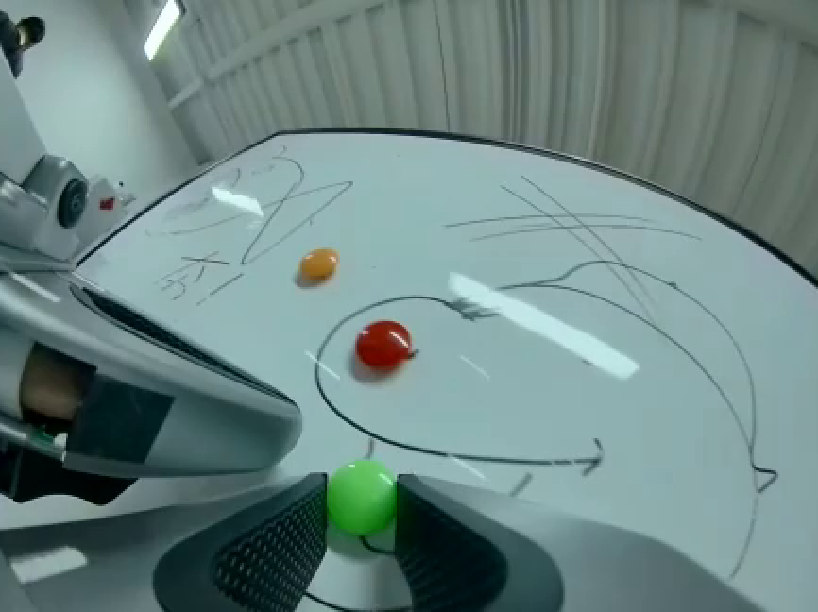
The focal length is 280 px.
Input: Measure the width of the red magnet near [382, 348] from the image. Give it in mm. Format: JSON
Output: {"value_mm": 29}
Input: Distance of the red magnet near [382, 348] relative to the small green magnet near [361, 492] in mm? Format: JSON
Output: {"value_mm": 67}
